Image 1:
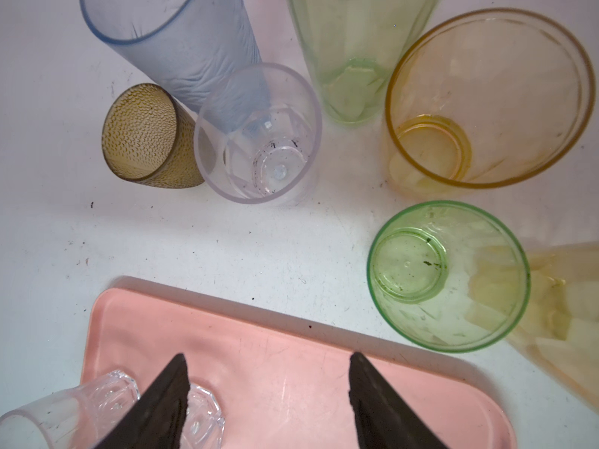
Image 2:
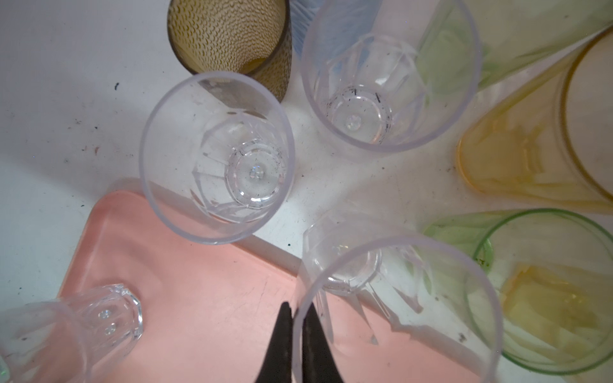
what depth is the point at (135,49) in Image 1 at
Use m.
approx. 0.116m
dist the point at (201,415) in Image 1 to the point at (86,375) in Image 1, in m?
approx. 0.143m
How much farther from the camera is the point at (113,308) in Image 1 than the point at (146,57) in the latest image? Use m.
0.040m
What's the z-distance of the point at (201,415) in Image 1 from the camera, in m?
approx. 0.233m
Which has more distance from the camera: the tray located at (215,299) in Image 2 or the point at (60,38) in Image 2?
the point at (60,38) in Image 2
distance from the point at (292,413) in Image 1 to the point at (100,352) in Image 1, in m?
approx. 0.220m
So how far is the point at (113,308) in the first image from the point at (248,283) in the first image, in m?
approx. 0.163m
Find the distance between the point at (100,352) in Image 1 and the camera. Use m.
approx. 0.255m
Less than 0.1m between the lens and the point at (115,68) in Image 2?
no
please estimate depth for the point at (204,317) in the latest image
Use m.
approx. 0.197m
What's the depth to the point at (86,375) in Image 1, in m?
approx. 0.248m
